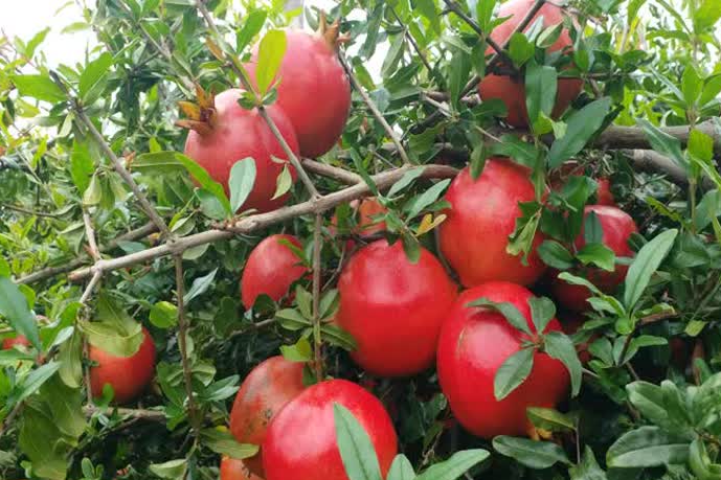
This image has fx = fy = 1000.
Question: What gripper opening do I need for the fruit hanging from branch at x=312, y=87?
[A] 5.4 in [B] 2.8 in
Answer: B

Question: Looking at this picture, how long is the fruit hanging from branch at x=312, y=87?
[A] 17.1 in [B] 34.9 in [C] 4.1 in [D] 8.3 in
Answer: C

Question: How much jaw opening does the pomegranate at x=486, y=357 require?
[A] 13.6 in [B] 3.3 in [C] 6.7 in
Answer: B

